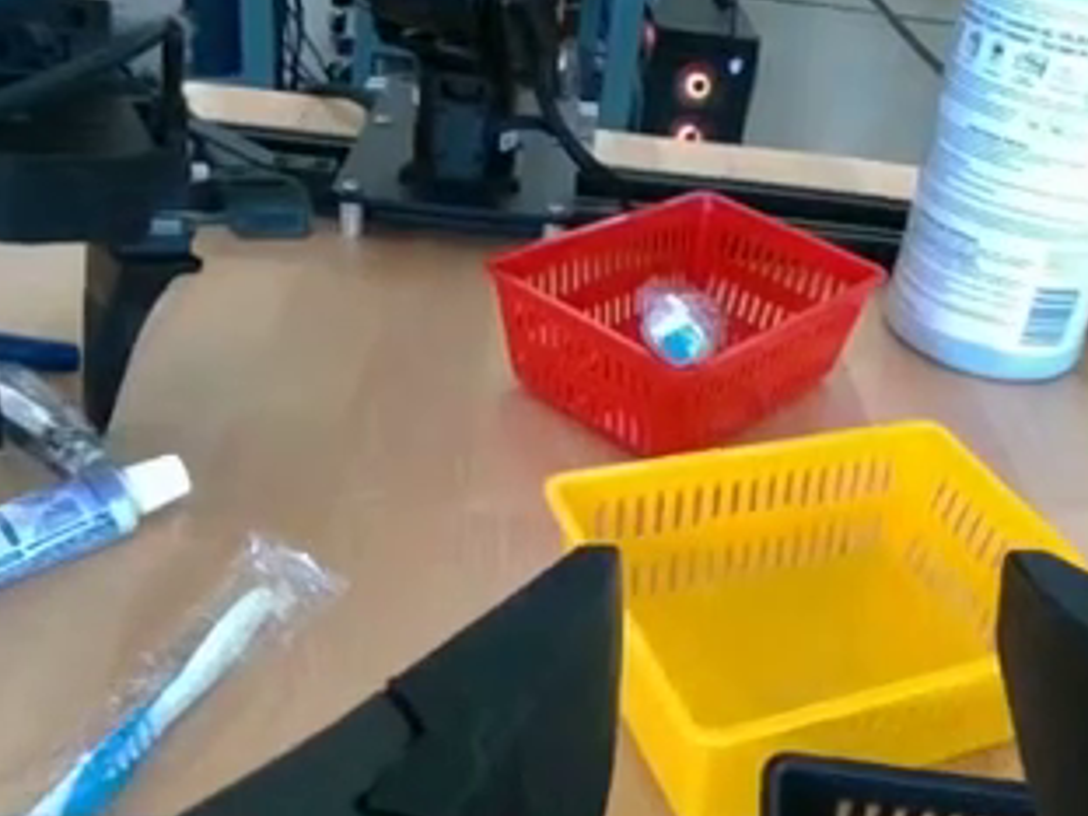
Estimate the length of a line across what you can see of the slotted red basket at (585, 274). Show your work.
Actual size ~ 16.9 cm
Edges: (521, 378), (866, 263)
Apparent size = sqrt((866 - 521)**2 + (378 - 263)**2) = 364 px
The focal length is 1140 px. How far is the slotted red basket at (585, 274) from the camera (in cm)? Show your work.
Distance = focal length * actual size / apparent size = 1140 * 16.9 / 364 = 52.9 cm
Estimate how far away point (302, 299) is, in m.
0.539
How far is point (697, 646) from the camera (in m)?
0.378
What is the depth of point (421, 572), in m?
0.392
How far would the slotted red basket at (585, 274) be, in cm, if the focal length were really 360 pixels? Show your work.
Distance = focal length * actual size / apparent size = 360 * 16.9 / 364 = 16.7 cm
